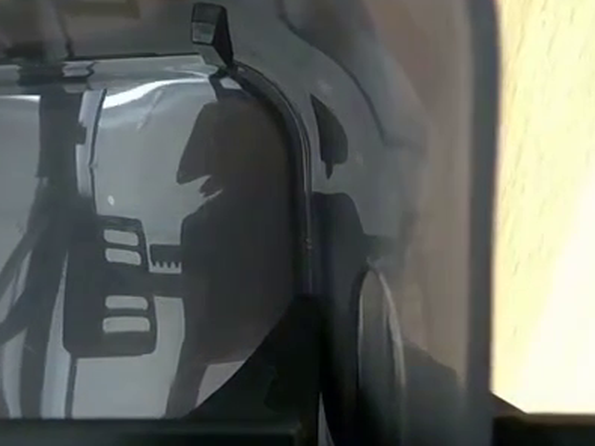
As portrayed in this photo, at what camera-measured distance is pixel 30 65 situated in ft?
0.46

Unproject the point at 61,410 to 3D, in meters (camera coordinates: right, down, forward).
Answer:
(-0.076, 0.060, 0.153)

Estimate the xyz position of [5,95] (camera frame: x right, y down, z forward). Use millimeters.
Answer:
(-86, -37, 141)

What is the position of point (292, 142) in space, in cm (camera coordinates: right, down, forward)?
(-0.1, -2.4, 14.6)

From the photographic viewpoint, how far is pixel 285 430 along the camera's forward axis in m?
0.04

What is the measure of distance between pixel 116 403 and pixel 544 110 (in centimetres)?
15.7

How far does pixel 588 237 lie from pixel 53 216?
161 millimetres

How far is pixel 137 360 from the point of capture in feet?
0.50

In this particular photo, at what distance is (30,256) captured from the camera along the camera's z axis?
146mm

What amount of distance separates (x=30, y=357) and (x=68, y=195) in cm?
5.4

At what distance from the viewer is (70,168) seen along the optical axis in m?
0.14

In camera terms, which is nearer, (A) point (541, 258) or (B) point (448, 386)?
(B) point (448, 386)

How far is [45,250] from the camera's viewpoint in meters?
0.15

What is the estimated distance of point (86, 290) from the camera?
0.488ft

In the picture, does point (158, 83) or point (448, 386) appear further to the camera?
point (158, 83)

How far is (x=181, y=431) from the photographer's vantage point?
34mm

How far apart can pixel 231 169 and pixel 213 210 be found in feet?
0.04

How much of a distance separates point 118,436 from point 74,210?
12.6 cm

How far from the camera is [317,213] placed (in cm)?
14.8

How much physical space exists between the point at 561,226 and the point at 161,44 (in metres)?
0.13
